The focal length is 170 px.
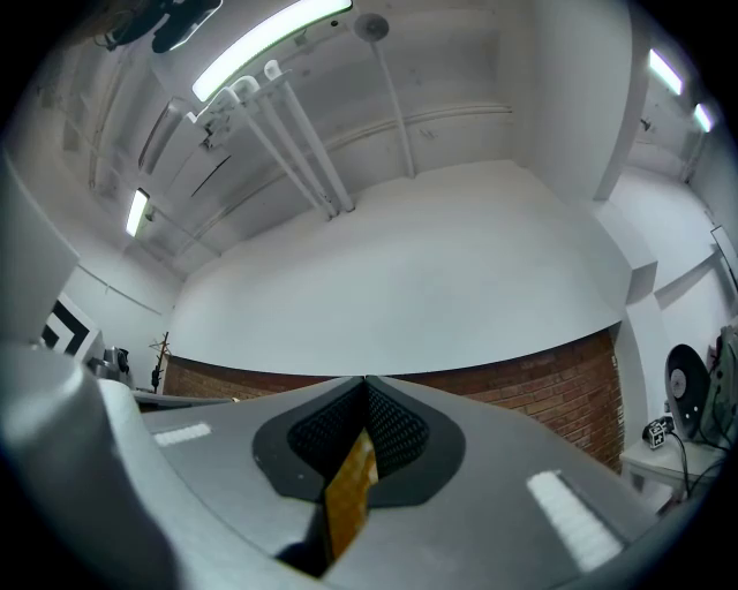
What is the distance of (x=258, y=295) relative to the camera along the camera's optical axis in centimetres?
144.7

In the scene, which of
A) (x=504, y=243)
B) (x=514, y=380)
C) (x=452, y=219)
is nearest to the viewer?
(x=514, y=380)

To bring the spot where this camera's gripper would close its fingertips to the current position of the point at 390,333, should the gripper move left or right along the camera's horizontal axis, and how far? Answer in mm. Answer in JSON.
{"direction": "right", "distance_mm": 124}

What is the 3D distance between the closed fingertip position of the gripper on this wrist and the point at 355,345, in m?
0.87

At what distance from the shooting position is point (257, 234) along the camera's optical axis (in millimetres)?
2053

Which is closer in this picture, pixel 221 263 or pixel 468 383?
pixel 468 383

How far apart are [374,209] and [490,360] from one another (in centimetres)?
135.7

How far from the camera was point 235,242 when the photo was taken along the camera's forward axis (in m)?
2.17

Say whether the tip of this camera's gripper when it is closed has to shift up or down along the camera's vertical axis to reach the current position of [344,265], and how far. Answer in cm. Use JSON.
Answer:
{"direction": "up", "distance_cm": 24.3}

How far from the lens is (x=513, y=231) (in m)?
0.89

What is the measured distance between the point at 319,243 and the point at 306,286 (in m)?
0.42

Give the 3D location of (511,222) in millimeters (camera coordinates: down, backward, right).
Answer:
(-457, -913, 943)

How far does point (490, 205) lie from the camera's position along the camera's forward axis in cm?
102.5

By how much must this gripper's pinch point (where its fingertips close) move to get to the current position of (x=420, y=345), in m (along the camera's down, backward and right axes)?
(0.209, -0.716, 0.265)

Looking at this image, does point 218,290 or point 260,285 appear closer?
point 260,285

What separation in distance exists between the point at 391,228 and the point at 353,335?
80.5 centimetres

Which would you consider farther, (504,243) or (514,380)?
(504,243)

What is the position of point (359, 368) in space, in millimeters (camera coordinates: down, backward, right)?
(400, -874, -47)

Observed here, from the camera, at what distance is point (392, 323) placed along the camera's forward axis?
92.1 cm

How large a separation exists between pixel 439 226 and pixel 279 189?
1.63 m

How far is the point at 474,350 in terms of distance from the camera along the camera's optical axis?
0.72 m

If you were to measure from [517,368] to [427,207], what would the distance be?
47.22 inches

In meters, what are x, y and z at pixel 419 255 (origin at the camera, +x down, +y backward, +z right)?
(-0.231, -1.049, 0.318)

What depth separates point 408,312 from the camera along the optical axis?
915 mm

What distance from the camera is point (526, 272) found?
2.501 feet

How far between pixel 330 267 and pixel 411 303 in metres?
0.66

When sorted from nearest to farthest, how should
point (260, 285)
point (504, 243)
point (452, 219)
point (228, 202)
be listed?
point (504, 243) → point (452, 219) → point (260, 285) → point (228, 202)
